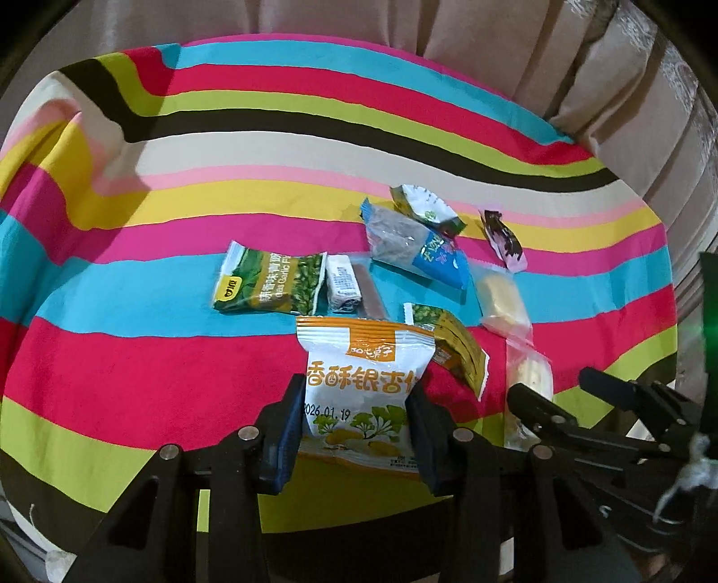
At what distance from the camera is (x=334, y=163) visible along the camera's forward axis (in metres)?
0.262

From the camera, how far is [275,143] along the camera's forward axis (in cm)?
24.7

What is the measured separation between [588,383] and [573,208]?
37.0cm

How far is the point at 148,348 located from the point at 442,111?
0.472 m

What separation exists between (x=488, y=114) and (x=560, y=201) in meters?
0.198

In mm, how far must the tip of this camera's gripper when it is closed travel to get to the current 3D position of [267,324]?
64

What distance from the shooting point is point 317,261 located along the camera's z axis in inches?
6.83

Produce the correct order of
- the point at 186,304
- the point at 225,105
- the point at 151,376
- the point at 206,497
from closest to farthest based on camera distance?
the point at 206,497
the point at 151,376
the point at 186,304
the point at 225,105

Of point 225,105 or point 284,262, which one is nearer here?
point 284,262

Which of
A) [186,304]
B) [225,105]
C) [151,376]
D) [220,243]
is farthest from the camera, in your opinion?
[225,105]

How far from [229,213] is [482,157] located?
383 mm

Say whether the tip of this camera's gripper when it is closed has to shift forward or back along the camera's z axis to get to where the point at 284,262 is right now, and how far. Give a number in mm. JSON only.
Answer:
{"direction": "forward", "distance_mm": 36}

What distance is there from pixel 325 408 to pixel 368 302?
0.085 m

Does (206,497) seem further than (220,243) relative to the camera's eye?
No

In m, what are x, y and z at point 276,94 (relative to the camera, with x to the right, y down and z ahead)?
(-0.100, -0.273, 0.263)

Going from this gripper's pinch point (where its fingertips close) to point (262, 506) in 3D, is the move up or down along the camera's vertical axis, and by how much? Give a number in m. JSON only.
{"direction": "down", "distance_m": 0.058}

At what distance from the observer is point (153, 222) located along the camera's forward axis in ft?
0.600

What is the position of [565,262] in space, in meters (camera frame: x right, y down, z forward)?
(0.291, -0.066, 0.298)

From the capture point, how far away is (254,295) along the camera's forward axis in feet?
0.502

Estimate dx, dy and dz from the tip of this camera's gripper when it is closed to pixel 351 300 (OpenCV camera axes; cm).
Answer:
(-0.2, -4.0, 3.3)

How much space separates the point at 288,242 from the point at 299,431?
144mm

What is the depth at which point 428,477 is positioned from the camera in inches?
2.71

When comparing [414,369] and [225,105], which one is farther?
[225,105]

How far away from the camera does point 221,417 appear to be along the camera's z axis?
0.401ft

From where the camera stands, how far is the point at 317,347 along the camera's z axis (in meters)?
0.110

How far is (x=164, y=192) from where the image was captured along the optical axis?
0.200 m

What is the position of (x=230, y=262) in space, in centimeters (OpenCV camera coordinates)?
(-8.1, -3.1, 16.7)
